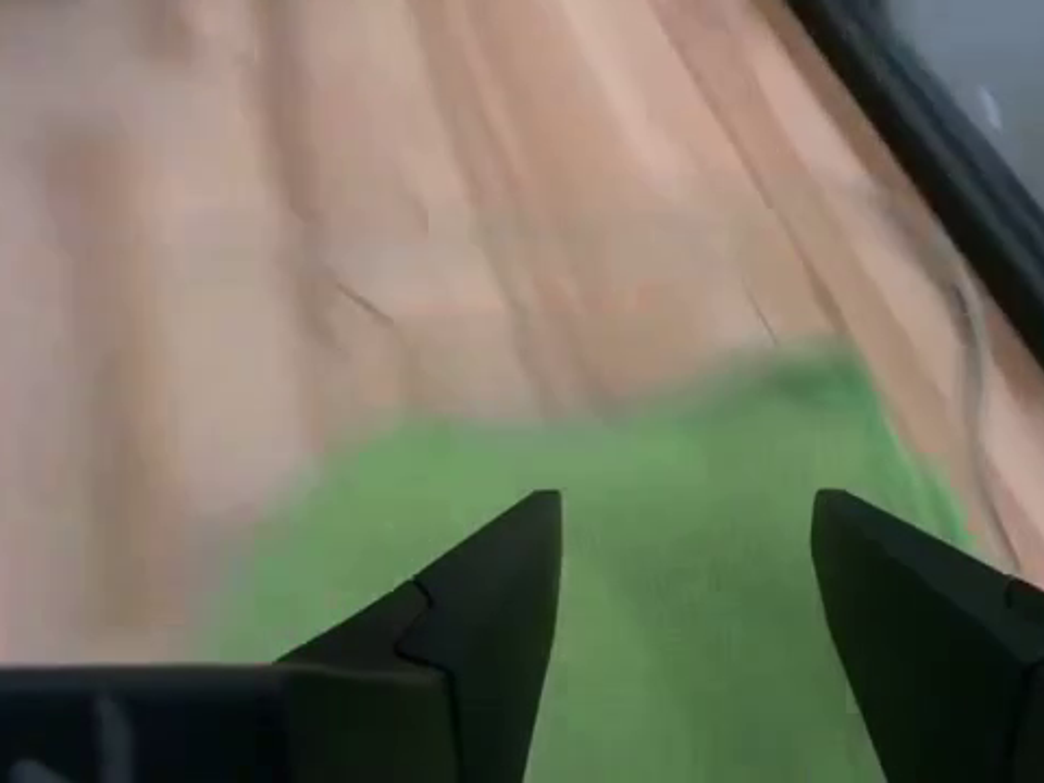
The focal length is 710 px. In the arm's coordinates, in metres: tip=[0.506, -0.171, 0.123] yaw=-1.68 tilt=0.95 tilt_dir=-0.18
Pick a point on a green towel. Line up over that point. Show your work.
Green towel: at (697, 692)
Where the gripper would land: (631, 675)
Offset right in the image ≈ 0.020 m
Offset up in the image ≈ -0.004 m
Image right, in the arm's axes = (cos(yaw), sin(yaw)) = (cos(-1.68), sin(-1.68)) = (-0.109, -0.994)
Image up, in the arm's axes = (-sin(yaw), cos(yaw)) = (0.994, -0.109)
Move = offset right × image right + offset up × image up = 0.020 × (-0.109, -0.994) + (-0.004) × (0.994, -0.109) = (-0.006, -0.019) m
Target = tip + move = (0.506, -0.171) + (-0.006, -0.019) = (0.500, -0.190) m
Distance to move = √((-0.006)² + (-0.019)²) = 0.01992 m
Lined up to begin with (within 0.02 m)? 0.01992 < 0.02, so yes
